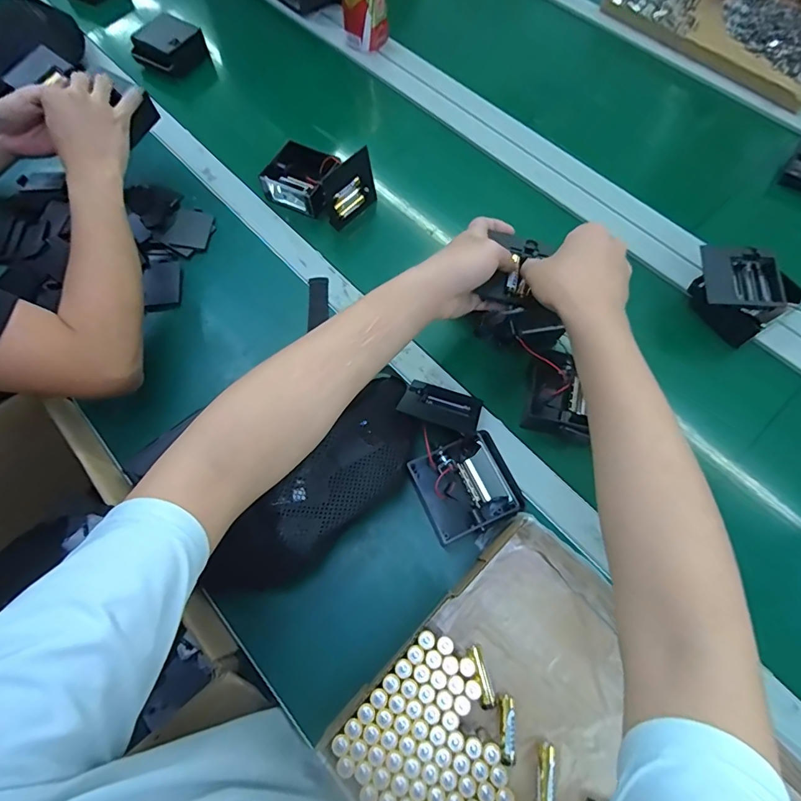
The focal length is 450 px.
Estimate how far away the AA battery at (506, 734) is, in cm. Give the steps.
Edges: (506, 693), (509, 766)
Physical size ~ 6.2 cm
Size in pixels = sqrt((509 - 506)**2 + (766 - 693)**2) = 73 px
Distance = focal length * physical size / size in pixels = 450 * 6.2 / 73 = 38.2 cm
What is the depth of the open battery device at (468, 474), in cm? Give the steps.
Edges: (415, 380), (484, 531)
Physical size ~ 17.0 cm
Size in pixels = sqrt((484 - 415)**2 + (531 - 380)**2) = 166 px
Distance = focal length * physical size / size in pixels = 450 * 17.0 / 166 = 46.1 cm
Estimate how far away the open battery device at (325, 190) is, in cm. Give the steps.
Edges: (261, 186), (375, 186)
Physical size ~ 15.5 cm
Size in pixels = 375 - 261 = 114 px
Distance = focal length * physical size / size in pixels = 450 * 15.5 / 114 = 61.2 cm
